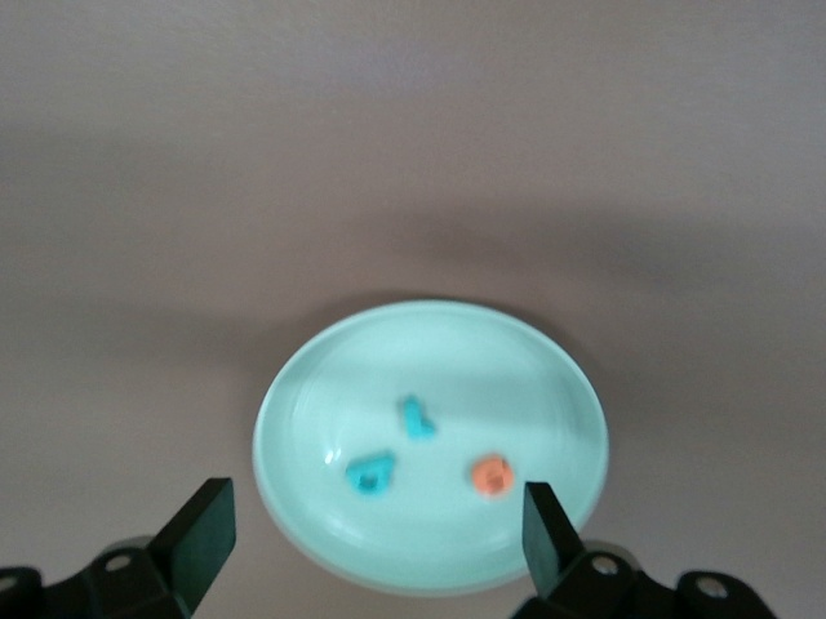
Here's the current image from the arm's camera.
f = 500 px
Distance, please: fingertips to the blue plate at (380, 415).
around 135 mm

